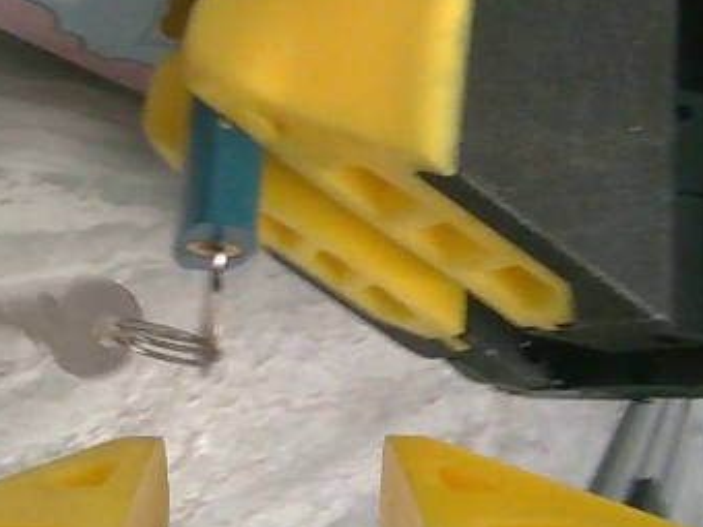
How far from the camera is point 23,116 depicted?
15.6 centimetres

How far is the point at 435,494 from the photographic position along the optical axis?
7.9 centimetres

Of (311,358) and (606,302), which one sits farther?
(311,358)

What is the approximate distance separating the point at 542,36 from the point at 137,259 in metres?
0.117

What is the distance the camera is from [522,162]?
89mm

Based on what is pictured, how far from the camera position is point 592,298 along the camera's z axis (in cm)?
10.2

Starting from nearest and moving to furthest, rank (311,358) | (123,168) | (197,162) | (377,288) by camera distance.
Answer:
(197,162)
(377,288)
(123,168)
(311,358)

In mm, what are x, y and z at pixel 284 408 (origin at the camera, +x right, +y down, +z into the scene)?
(-19, 39, 224)

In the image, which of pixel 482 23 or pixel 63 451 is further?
pixel 63 451

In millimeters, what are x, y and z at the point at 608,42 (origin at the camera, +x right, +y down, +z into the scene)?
(29, -25, 94)

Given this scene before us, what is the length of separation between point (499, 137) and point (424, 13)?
15 millimetres

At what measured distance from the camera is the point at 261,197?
11.7 cm

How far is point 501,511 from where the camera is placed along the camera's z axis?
0.252 ft

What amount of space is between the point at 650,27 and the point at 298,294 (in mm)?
156

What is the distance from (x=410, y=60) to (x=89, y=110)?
0.111 metres

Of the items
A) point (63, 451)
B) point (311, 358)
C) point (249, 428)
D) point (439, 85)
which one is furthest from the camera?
point (311, 358)

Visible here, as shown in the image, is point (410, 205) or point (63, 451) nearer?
point (410, 205)

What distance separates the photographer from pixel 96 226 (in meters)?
0.171

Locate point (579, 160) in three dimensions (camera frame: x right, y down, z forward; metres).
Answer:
(0.025, -0.012, 0.093)

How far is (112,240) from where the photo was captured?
0.174 meters

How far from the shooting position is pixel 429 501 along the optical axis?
0.078 meters

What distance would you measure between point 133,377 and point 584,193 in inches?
4.49

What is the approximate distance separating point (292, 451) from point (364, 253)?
0.392 feet
